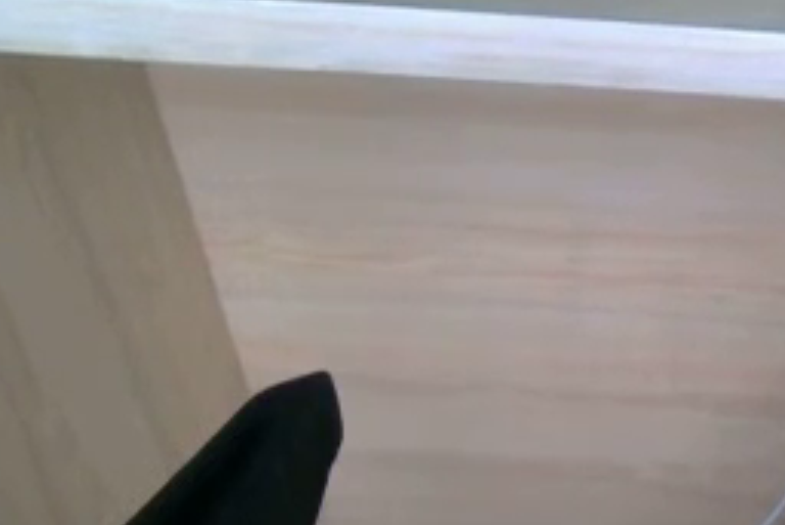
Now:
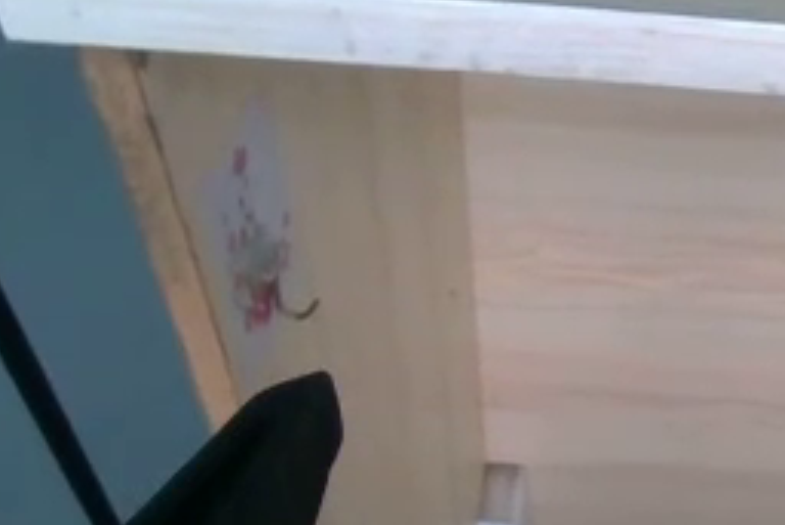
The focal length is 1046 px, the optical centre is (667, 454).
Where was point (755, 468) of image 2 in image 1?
[535, 455]
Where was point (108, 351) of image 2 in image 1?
out of view
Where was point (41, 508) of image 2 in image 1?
out of view
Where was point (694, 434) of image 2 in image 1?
[465, 421]
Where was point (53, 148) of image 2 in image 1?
out of view
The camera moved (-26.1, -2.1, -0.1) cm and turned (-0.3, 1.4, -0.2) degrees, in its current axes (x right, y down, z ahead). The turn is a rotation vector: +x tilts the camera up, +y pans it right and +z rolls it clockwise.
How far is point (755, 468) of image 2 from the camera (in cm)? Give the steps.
Same point in image 1: (535, 455)
Lens distortion: small
Corrected for the turn = (535, 455) rotated by (0.3, -1.4, 0.2) degrees = (509, 449)
Shift in x = 509 - 755 = -246 px
Pixels from centre = 509 - 667 = -158 px
Depth = (focal length * move right - pixels from centre * move ahead) / shift = (1046 * (-26.1) - (-158) * (-0.1)) / (-246) = (-27300.6 - 15.8) / (-246) = -27316.4 / (-246) = 111.0 cm
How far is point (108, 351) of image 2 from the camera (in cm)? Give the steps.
Same point in image 1: out of view, so can't triangulate
Estimated depth: about 138.7 cm
